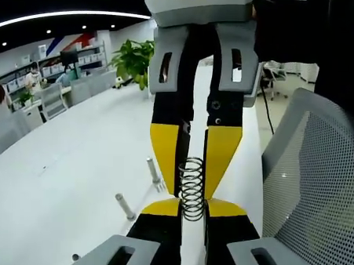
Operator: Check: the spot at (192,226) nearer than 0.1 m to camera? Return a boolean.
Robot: False
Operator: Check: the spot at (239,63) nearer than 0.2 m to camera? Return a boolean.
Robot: True
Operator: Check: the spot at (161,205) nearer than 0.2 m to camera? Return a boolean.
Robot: True
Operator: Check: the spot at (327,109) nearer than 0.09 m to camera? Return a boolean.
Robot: False
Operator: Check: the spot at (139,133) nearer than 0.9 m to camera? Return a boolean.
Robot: True
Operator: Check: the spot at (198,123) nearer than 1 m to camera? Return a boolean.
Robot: True
